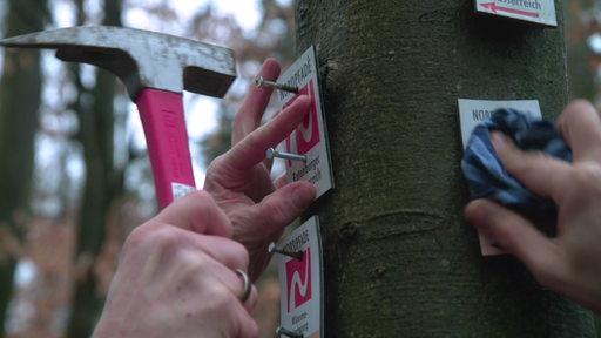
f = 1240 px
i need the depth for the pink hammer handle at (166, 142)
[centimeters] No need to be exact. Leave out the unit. 96
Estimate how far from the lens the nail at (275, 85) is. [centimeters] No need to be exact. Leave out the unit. 105
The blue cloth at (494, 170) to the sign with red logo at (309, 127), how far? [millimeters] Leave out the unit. 182
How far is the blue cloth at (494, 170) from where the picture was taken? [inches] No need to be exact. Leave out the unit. 34
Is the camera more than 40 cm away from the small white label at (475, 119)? yes
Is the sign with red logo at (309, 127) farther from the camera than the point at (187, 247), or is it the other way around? sign with red logo at (309, 127)
